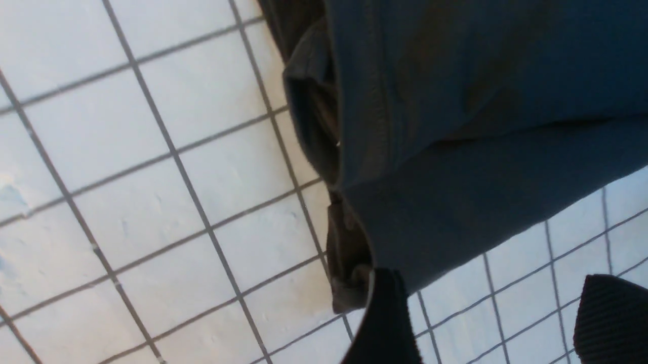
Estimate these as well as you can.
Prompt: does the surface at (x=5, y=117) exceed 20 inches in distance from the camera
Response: no

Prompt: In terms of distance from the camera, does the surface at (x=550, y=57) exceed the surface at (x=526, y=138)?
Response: no

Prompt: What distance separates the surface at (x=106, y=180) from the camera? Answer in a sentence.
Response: The surface at (x=106, y=180) sits 7.8 inches from the camera.

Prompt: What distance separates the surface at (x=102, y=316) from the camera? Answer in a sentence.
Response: Seen from the camera, the surface at (x=102, y=316) lies at a depth of 8.4 inches.

